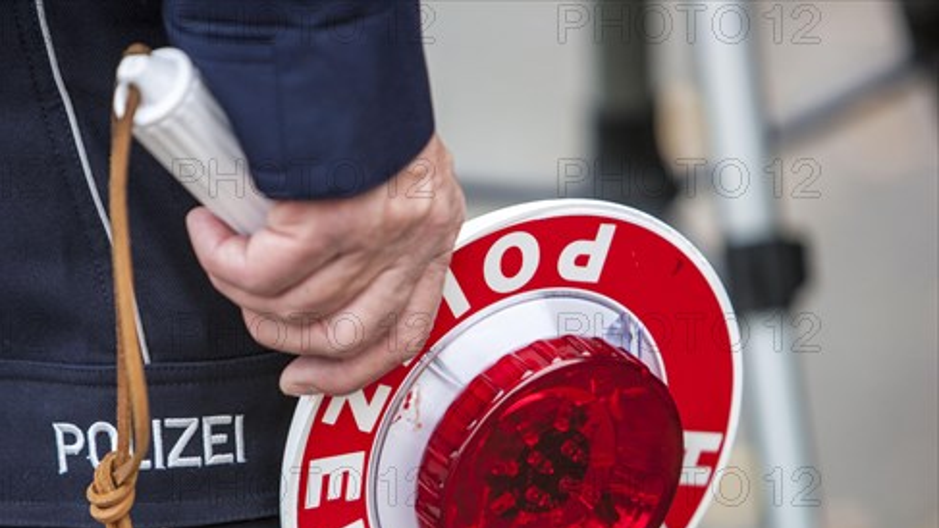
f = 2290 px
### For this image, determine the depth of the pocket flap. No need to be exact. Reply in plain English.
About 718 mm.

